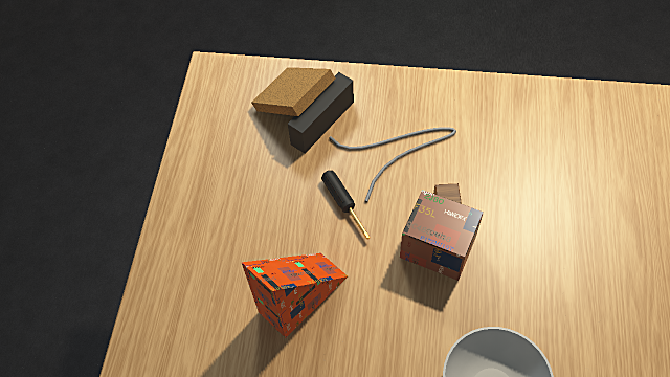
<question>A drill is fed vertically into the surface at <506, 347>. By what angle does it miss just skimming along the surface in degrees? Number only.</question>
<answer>37</answer>
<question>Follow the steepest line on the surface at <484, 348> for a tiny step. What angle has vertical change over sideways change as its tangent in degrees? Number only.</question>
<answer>48</answer>
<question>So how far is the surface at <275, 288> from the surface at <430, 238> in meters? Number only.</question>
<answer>0.25</answer>
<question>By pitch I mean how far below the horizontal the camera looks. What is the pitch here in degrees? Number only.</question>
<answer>59</answer>
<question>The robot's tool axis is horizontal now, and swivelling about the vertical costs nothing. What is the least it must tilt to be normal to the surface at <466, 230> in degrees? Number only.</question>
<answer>90</answer>
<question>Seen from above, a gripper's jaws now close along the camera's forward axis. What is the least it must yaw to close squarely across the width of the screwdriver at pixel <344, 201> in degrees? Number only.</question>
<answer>61</answer>
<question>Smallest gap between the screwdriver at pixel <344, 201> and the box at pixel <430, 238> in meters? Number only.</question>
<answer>0.05</answer>
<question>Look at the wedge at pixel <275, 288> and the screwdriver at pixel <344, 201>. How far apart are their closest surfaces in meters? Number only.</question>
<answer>0.06</answer>
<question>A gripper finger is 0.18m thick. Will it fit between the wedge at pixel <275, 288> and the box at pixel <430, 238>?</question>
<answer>No</answer>
